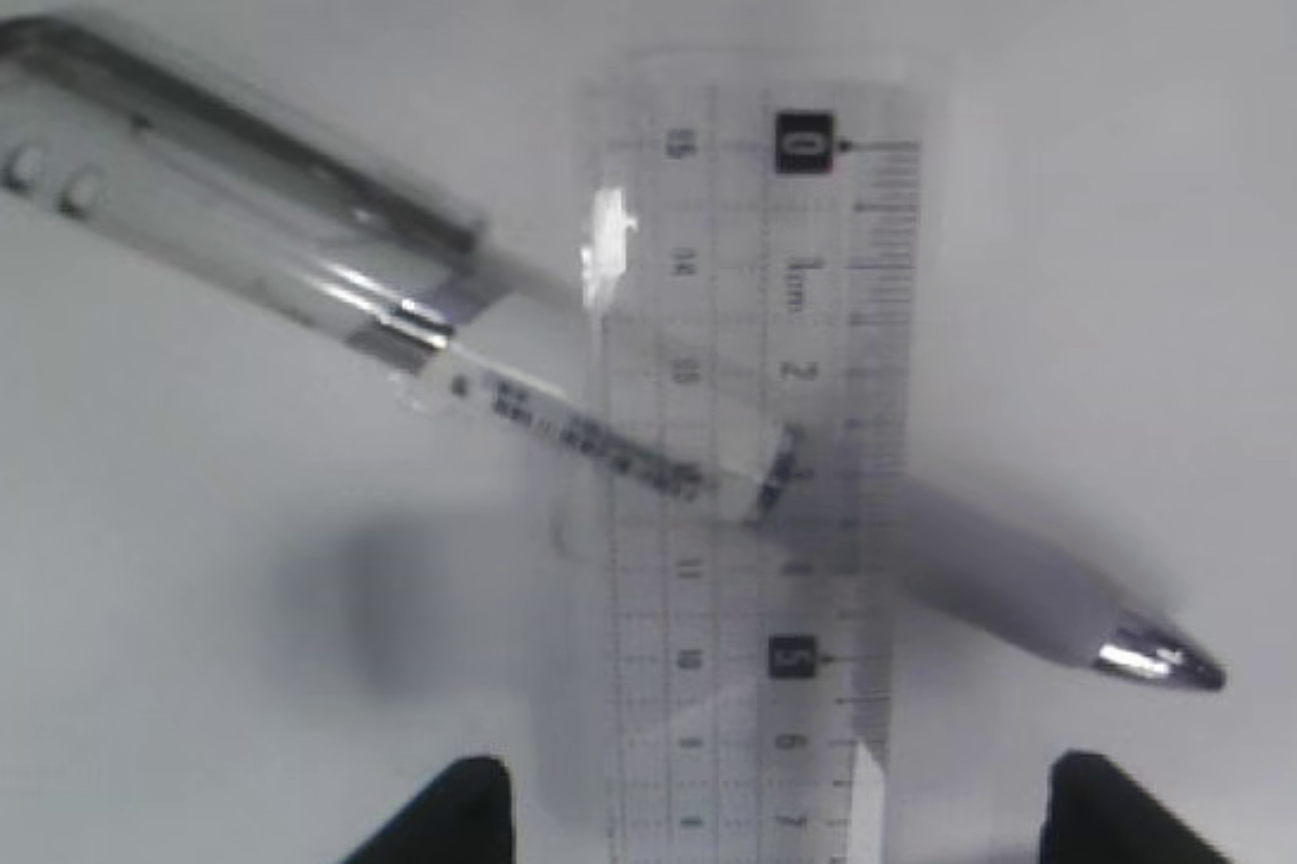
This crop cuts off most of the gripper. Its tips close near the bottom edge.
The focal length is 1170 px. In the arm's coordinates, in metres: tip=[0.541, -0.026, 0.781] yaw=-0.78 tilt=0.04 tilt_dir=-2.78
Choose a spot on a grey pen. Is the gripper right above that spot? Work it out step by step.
Grey pen: pixel (124, 136)
Going straight down, the gripper lands at: (781, 783)
Gap right in the picture ≈ -0.056 m
Gap up in the picture ≈ 0.068 m
Picture right, in the arm's axes = (cos(yaw), sin(yaw)) = (cos(-0.78), sin(-0.78)) = (0.711, -0.703)
Picture up, in the arm's axes = (-sin(yaw), cos(yaw)) = (0.703, 0.711)
Move = gap right * picture right + gap up * picture up = -0.056 * (0.711, -0.703) + 0.068 * (0.703, 0.711) = (0.008, 0.088) m
Target = tip + move = (0.541, -0.026) + (0.008, 0.088) = (0.549, 0.062) m
Distance to move = sqrt(0.008^2 + 0.088^2) = 0.088 m
Lined up (within 0.02 m)? 0.088 >= 0.02, so no
